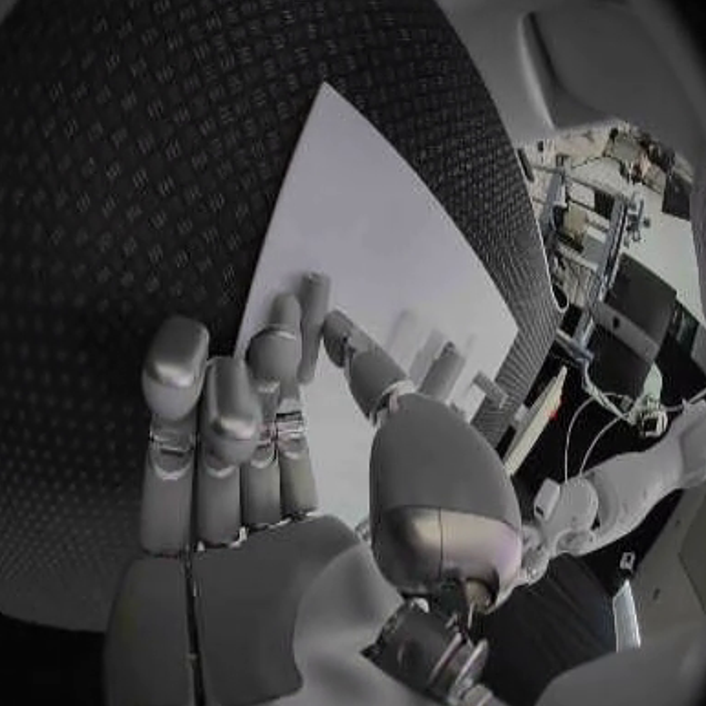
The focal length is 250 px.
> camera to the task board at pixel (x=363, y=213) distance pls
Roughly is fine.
Around 13 cm.
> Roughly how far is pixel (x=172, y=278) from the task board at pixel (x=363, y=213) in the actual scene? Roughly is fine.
Best guess: 10 cm.
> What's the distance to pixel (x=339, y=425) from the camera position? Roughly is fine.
Depth: 19 cm.
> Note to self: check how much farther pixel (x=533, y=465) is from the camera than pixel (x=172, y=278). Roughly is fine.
Around 198 cm deeper.
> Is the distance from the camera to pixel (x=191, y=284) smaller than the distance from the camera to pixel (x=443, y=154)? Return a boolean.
True
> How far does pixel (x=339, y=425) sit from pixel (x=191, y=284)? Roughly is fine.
Straight line: 14 cm.
